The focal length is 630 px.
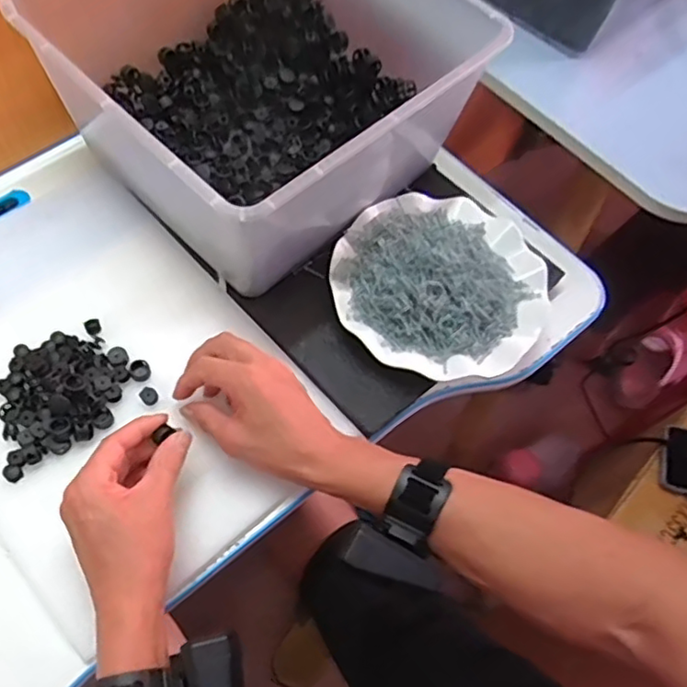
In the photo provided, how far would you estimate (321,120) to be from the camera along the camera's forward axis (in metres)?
0.66

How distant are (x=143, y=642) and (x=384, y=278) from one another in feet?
1.09

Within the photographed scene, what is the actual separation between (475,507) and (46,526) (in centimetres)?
31.8

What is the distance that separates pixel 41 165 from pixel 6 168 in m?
0.03

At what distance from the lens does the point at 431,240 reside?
1.844ft

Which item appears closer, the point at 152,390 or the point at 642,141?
the point at 152,390

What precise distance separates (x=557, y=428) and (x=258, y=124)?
0.91 metres

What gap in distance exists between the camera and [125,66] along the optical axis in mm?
618

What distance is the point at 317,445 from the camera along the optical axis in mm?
449

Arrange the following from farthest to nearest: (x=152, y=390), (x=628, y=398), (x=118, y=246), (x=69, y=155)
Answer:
(x=628, y=398)
(x=69, y=155)
(x=118, y=246)
(x=152, y=390)

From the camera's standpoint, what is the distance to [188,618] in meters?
1.10

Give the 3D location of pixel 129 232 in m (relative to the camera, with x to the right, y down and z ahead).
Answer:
(-0.199, -0.099, 0.579)

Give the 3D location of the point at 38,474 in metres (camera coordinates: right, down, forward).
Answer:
(-0.240, 0.103, 0.465)

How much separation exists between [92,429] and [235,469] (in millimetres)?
117

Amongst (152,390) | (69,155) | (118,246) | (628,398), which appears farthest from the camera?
(628,398)

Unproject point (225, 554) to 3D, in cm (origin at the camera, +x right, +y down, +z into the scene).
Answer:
(-9.1, 16.3, 45.9)

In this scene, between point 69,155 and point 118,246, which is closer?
point 118,246

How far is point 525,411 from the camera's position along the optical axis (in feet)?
4.18

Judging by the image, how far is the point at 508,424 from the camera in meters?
1.27

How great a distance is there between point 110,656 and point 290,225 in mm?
381

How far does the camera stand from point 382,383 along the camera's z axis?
52.7 centimetres

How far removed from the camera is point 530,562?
39.9cm
